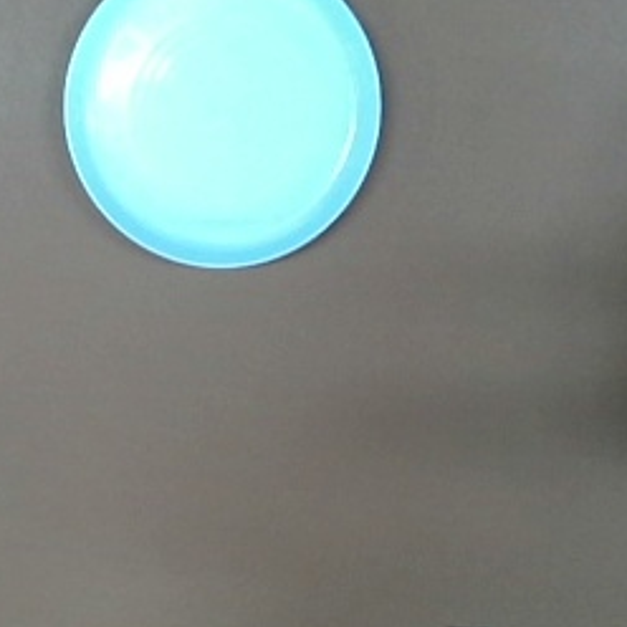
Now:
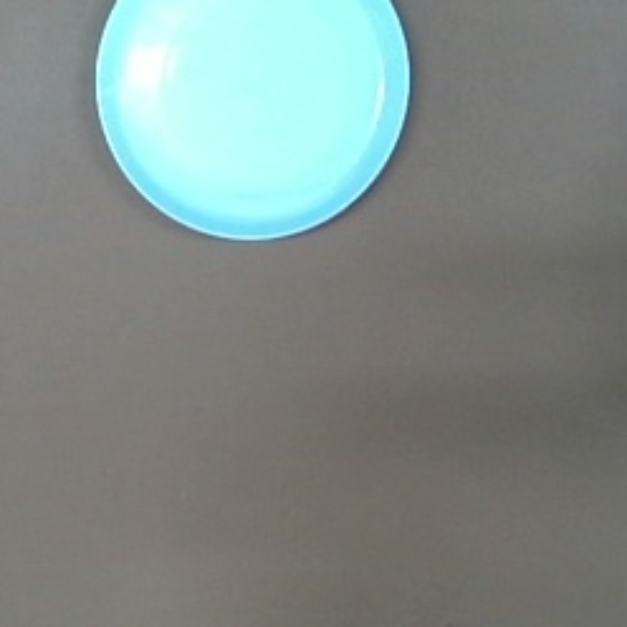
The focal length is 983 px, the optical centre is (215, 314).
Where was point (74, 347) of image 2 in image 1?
[34, 367]
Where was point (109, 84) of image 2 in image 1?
[78, 105]
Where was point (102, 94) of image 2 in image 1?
[70, 114]
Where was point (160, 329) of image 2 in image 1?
[122, 353]
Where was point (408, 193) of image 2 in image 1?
[376, 226]
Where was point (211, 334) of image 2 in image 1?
[172, 360]
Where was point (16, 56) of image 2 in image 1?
out of view
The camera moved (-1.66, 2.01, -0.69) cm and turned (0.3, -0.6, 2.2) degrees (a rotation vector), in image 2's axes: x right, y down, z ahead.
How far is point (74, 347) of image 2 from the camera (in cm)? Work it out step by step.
Same point in image 1: (34, 367)
Lens distortion: small
Without the rotation = (34, 367) rotated by (-0.3, 0.6, -2.2) degrees = (47, 379)
Shift in y = 379 - 347 = 32 px
Pixels from centre = 379 - 314 = 65 px
Depth = (focal length * move down - pixels from centre * move ahead) / shift = (983 * 2.01 - 65 * (-0.69)) / 32 = (1975.83 - (-44.85)) / 32 = 2020.68 / 32 = 63.1 cm
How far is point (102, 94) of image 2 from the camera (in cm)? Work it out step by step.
Same point in image 1: (70, 114)
Lens distortion: small
Without the rotation = (70, 114) rotated by (-0.3, 0.6, -2.2) degrees = (73, 125)
Shift in y = 125 - 94 = 31 px
Pixels from centre = 125 - 314 = -189 px
Depth = (focal length * move down - pixels from centre * move ahead) / shift = (983 * 2.01 - (-189) * (-0.69)) / 31 = (1975.83 - 130.41) / 31 = 1845.42 / 31 = 59.5 cm
